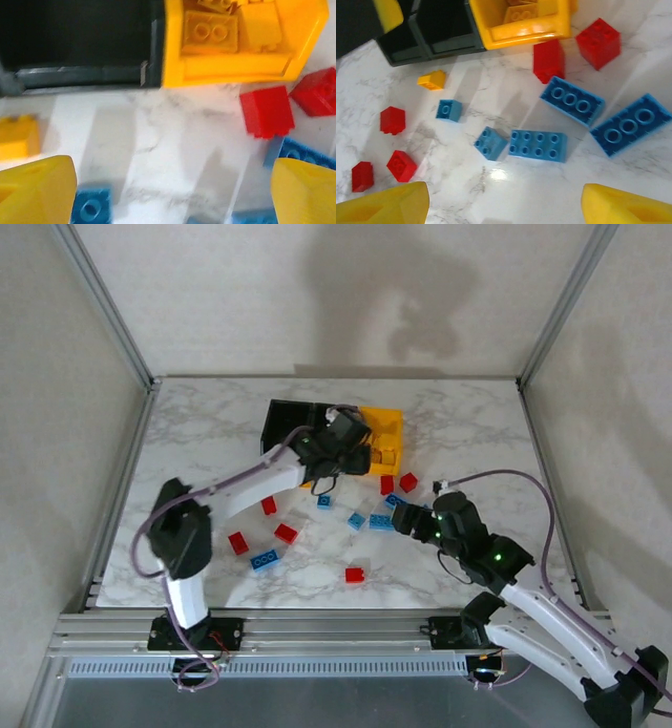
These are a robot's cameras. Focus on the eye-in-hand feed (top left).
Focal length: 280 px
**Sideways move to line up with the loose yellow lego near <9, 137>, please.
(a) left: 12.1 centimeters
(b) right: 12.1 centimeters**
(a) left: 12.1 centimeters

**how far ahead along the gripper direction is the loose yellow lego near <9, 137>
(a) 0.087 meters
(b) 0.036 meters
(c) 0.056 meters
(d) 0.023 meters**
(a) 0.087 meters

